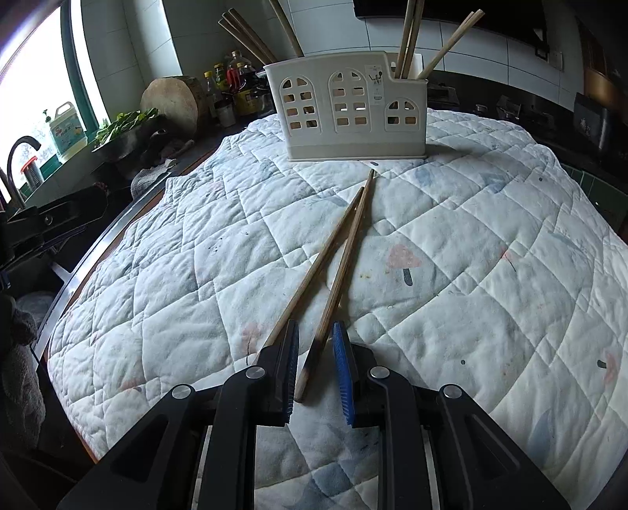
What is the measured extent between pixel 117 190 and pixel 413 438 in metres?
0.931

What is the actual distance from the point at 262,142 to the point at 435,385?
460mm

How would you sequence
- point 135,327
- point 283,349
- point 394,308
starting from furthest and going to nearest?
point 135,327 → point 394,308 → point 283,349

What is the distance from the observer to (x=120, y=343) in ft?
0.505

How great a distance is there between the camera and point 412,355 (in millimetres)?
117

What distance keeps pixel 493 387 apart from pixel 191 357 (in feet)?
0.603

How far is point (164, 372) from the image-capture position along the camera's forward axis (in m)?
0.133

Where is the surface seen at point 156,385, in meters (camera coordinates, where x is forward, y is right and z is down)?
(0.126, -0.107, 0.081)

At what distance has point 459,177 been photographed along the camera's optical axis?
8.96 inches

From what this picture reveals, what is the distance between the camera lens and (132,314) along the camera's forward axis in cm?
17.6

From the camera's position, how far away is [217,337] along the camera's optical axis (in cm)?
14.7

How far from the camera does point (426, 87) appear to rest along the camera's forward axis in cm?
20.0

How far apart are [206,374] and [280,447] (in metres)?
0.064

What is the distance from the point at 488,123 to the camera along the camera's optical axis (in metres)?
0.368

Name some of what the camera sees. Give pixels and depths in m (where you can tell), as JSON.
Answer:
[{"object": "window", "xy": [35, 98]}, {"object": "holder", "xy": [345, 114], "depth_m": 0.243}]

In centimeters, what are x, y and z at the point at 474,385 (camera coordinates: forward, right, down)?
(9.6, 8.6, 6.3)

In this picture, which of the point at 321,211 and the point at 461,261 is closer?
the point at 461,261

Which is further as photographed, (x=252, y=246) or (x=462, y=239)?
(x=252, y=246)
